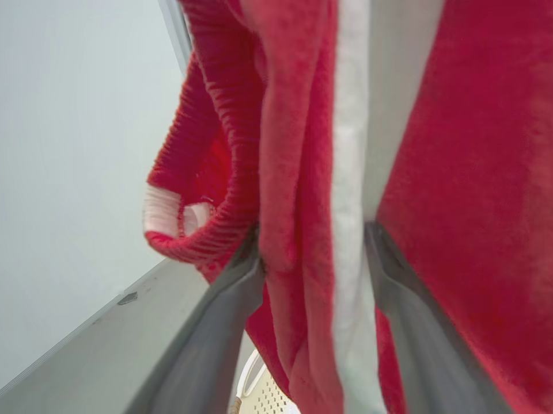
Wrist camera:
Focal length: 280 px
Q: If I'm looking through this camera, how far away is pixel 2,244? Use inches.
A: Approximately 23.4 in.
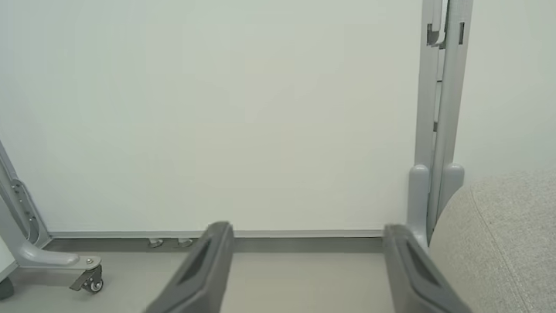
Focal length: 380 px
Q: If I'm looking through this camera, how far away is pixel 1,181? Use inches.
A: Approximately 36.1 in.
